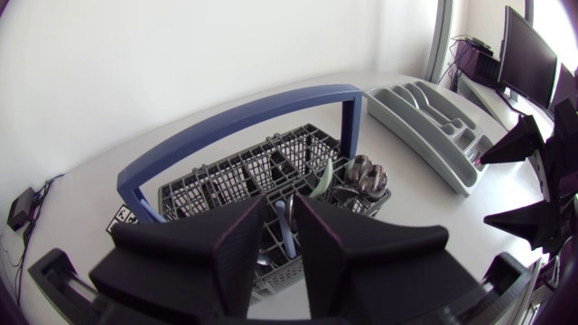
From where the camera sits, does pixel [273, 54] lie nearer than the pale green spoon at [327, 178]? No
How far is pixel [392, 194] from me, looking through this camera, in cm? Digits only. 31.7
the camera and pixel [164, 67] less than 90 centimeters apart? Yes
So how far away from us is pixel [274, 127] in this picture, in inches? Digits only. 18.8
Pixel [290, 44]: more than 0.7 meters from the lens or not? No
